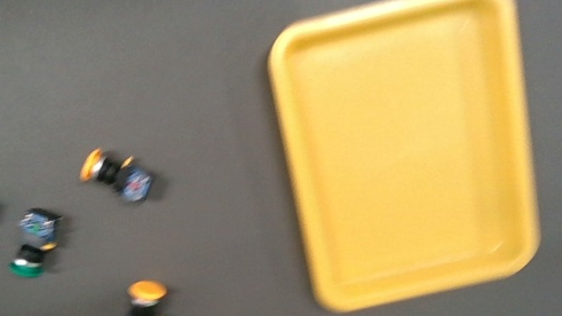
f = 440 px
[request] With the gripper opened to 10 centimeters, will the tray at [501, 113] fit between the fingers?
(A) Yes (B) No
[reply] (B)
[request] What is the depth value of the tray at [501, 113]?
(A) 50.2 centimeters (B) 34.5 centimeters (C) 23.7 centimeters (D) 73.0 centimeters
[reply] (A)
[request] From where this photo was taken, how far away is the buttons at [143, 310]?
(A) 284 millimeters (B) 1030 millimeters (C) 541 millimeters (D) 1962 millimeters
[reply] (C)
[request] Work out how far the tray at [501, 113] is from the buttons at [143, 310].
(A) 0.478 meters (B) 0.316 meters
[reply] (A)
